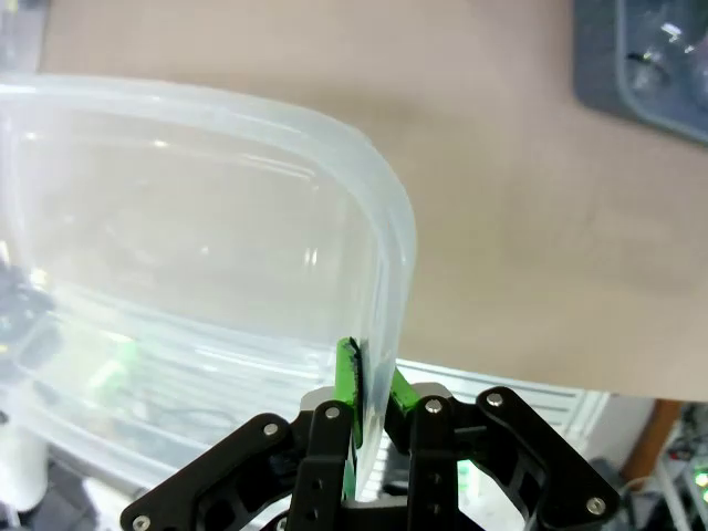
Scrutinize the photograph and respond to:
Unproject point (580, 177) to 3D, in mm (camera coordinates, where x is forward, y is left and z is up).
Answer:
(299, -192, 82)

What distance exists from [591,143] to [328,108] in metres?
0.228

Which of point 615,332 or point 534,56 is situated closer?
point 534,56

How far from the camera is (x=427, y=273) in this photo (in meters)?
0.358

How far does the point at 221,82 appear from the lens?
0.328m

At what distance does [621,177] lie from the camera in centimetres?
28.9

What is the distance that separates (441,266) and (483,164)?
0.097m

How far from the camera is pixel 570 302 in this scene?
1.110 ft

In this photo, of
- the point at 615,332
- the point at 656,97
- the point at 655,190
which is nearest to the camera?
the point at 656,97

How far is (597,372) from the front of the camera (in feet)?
1.171

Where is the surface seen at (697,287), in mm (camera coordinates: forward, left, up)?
(302, -350, -14)

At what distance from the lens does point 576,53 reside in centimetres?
26.1

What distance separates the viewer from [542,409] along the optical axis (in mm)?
544

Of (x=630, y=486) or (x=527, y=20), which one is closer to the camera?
(x=527, y=20)

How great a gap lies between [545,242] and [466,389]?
0.172 metres

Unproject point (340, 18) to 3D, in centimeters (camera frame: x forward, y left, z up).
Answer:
(29.0, 1.2, 21.5)

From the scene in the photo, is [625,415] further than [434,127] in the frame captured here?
Yes

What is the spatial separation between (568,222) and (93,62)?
52.1 centimetres

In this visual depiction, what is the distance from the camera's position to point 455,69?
28.9cm

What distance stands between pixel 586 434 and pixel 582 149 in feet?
1.590

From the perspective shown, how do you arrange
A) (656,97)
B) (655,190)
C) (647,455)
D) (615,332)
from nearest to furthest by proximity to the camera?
(656,97)
(655,190)
(615,332)
(647,455)

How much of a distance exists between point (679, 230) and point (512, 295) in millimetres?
184

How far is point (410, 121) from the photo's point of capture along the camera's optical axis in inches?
12.31
